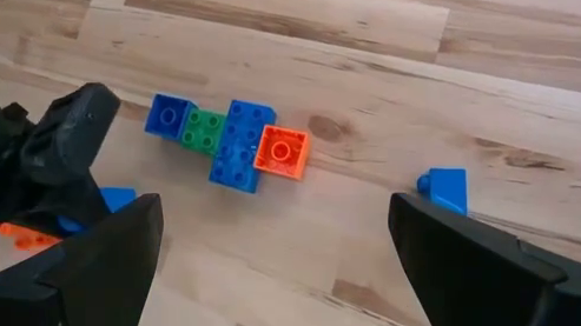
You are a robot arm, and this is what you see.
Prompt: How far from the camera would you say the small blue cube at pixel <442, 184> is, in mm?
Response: 228 millimeters

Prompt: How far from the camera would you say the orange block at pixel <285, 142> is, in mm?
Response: 274 millimeters

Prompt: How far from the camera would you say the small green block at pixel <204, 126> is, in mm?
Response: 294 millimeters

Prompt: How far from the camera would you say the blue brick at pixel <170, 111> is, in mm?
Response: 305 millimeters

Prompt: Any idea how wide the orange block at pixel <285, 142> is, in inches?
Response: 1.4 inches

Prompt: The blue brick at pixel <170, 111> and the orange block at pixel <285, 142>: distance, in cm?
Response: 9.7 centimeters

